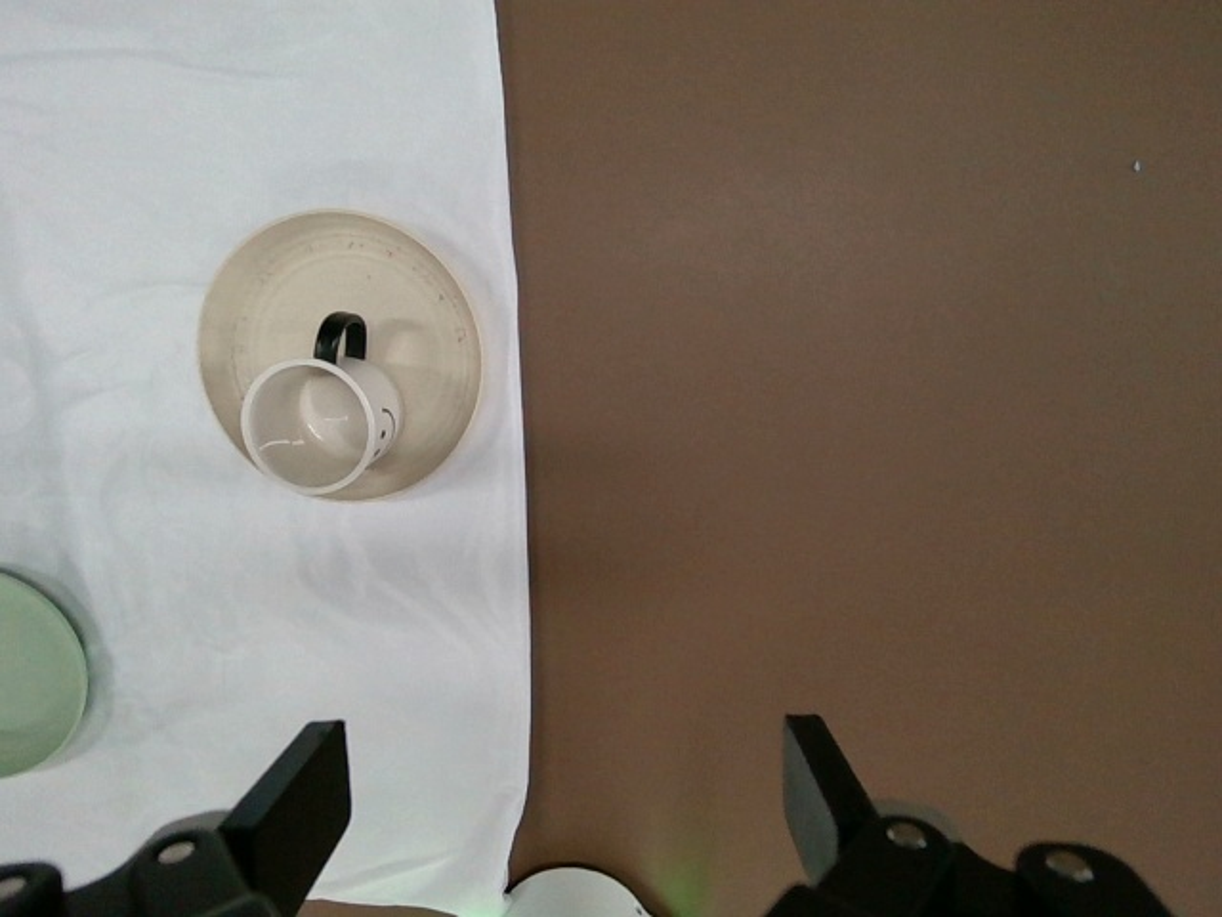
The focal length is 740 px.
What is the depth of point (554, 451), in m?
0.61
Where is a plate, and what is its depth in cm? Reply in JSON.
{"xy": [44, 673], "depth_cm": 65.1}
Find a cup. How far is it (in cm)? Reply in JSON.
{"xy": [325, 415], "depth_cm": 59.8}
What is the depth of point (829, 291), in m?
0.58
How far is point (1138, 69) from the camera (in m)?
0.54
